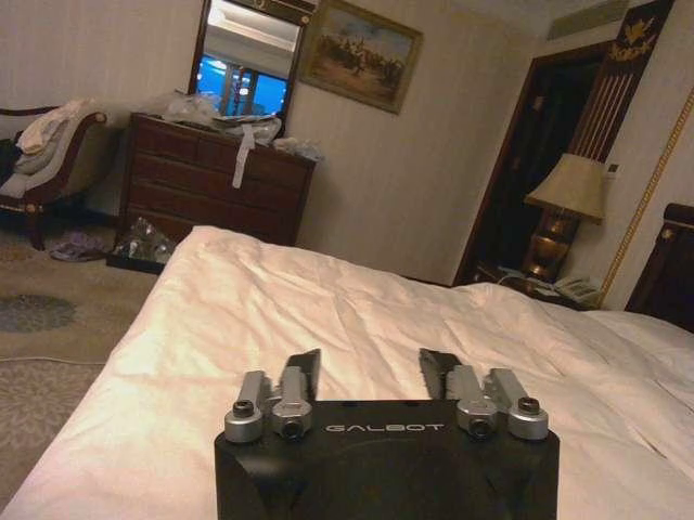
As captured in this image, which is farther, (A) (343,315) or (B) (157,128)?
(B) (157,128)

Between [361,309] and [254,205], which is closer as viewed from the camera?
[361,309]

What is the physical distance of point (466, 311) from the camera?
152.8cm

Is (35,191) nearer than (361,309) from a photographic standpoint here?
No

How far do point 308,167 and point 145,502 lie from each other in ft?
8.691

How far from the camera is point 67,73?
2.901m

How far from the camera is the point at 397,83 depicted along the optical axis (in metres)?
3.359

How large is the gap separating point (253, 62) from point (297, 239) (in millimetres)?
1382

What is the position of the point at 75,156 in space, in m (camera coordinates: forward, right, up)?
(2.391, -1.543, 0.613)

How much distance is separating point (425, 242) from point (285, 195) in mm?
1458

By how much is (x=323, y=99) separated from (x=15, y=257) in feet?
7.436

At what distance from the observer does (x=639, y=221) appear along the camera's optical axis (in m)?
2.261

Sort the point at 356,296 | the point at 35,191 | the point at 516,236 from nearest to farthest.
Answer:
1. the point at 356,296
2. the point at 35,191
3. the point at 516,236

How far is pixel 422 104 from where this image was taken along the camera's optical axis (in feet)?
11.338

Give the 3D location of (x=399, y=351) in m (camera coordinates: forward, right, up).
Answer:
(0.993, 0.118, -0.201)

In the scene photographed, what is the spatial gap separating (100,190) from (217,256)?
242.5cm

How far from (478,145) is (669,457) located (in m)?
3.193

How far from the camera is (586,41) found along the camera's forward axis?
2.937 metres

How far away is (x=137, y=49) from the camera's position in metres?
2.938

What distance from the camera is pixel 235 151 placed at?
279.1cm

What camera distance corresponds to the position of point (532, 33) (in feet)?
11.347

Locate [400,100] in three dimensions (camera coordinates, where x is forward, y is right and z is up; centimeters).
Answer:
(340.4, 41.3, 131.7)

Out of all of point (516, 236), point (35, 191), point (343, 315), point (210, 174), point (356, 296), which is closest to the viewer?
point (343, 315)
